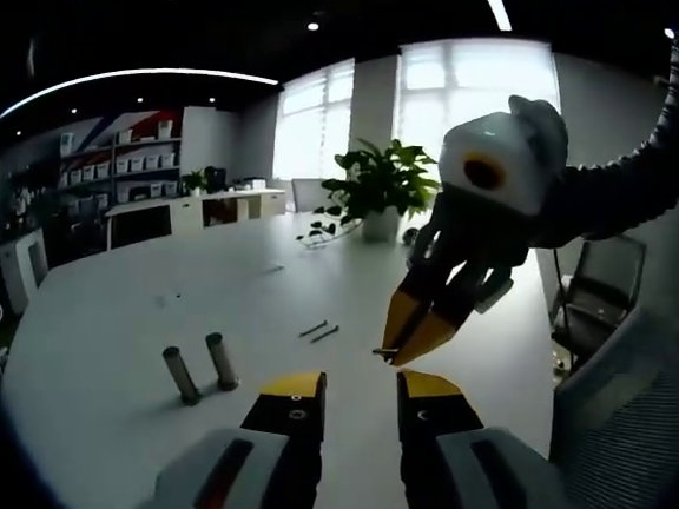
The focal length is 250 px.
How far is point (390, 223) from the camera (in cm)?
84.8
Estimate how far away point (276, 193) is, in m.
3.285
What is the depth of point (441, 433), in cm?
5.7
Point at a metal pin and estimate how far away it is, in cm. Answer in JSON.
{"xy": [189, 392], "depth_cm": 18.5}
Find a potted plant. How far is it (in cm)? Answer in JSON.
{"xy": [388, 186], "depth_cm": 78.3}
